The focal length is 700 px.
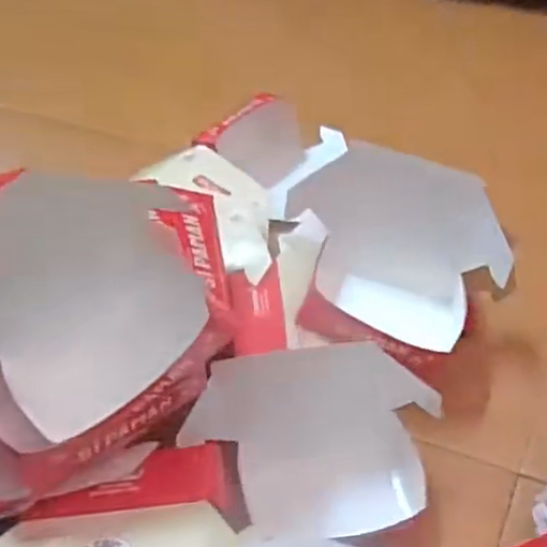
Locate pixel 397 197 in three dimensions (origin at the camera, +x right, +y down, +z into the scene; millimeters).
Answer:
(159, -97, 873)

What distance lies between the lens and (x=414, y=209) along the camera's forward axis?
867 mm

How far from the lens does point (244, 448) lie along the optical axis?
79.5 centimetres

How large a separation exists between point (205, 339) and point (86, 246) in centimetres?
13.1

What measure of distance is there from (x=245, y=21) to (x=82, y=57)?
1.427 feet

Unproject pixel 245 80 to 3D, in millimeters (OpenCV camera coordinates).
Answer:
(-67, -515, 1893)

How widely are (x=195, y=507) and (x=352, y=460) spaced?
0.180 meters

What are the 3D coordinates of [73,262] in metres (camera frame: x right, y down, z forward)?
(-0.167, -0.011, 0.644)

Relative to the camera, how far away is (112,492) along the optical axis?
0.746 meters

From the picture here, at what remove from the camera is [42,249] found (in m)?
0.638

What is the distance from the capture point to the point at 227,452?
2.599 feet

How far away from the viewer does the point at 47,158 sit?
1.976 meters

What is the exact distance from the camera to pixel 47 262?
2.093 feet

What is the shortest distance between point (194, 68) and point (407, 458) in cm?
139.9

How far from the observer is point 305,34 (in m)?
1.818

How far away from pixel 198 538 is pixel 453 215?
1.516 feet

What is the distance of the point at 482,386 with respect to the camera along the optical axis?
2.949ft
